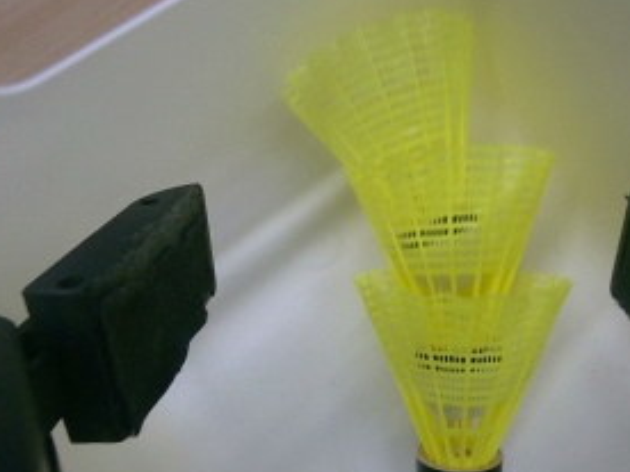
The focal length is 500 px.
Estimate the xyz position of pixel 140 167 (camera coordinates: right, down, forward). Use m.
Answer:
(-0.051, -0.021, 0.156)

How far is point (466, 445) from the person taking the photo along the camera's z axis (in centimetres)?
13.5

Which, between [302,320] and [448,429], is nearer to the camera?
[448,429]

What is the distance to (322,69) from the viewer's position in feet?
0.508

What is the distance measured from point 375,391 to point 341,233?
5.7 cm

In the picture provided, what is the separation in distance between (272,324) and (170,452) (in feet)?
0.177

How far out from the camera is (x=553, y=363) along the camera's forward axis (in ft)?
0.528

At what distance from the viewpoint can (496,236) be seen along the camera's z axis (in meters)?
0.147

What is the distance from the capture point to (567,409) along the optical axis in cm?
15.7

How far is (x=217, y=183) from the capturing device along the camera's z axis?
179 mm

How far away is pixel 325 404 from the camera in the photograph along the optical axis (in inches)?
6.72

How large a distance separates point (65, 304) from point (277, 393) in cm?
11.7

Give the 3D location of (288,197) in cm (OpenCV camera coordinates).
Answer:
(-0.9, -1.5, 18.8)

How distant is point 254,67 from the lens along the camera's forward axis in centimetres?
14.7

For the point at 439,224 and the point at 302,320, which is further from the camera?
the point at 302,320

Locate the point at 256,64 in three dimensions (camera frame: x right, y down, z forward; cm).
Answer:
(-1.6, -5.0, 14.7)

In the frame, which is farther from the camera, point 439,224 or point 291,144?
point 291,144

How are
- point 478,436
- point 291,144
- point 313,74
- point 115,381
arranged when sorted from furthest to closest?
point 291,144, point 313,74, point 478,436, point 115,381

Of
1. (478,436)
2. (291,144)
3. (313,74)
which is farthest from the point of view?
(291,144)

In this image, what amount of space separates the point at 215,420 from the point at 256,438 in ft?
0.051

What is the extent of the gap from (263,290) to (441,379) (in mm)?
74

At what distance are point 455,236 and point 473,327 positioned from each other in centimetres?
2.9

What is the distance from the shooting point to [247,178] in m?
0.182
